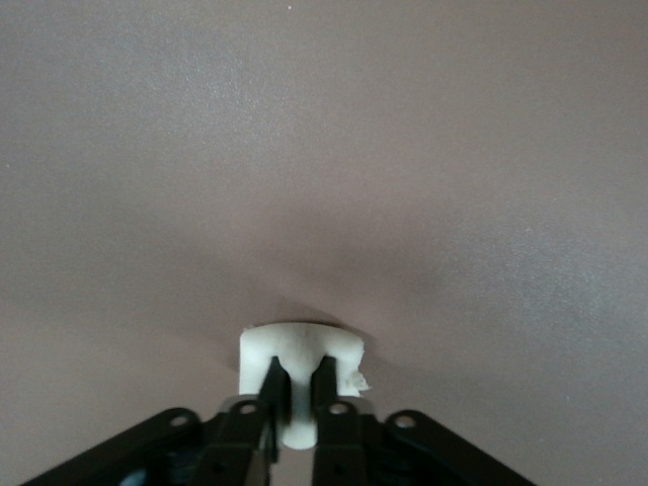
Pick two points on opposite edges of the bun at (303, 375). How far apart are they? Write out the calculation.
Actual span: about 5.0 cm
Edges: (303, 322), (303, 449)
Apparent span = 449 - 322 = 127 px
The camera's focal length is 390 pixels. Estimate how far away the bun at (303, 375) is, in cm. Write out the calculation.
Depth = focal length * actual span / apparent span = 390 * 5.0 / 127 = 15.4 cm
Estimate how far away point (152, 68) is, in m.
0.157
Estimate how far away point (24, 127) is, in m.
0.163
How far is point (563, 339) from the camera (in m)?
0.173
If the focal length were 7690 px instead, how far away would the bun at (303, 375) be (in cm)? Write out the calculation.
Depth = focal length * actual span / apparent span = 7690 * 5.0 / 127 = 302.8 cm
